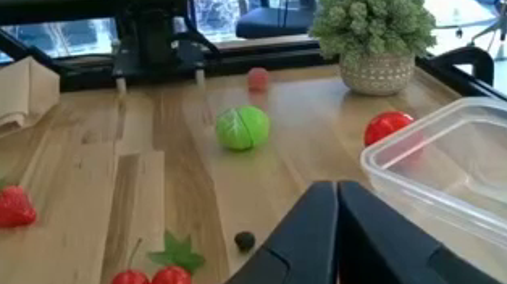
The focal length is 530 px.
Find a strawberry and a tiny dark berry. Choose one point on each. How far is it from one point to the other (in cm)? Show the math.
Strawberry: at (7, 205), depth ≈ 40.9 cm
Tiny dark berry: at (243, 239), depth ≈ 38.4 cm
Difference across the image ≈ 18.8 cm
Depth difference = 40.9 - 38.4 = 2.5 cm
Straight-line distance = √(difference across the image² + depth difference²) = √(18.8² + 2.5²) = 19.0 cm
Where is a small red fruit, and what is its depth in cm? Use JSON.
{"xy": [171, 281], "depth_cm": 32.2}
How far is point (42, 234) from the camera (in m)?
0.405
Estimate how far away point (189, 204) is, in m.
0.440
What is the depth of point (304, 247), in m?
0.075
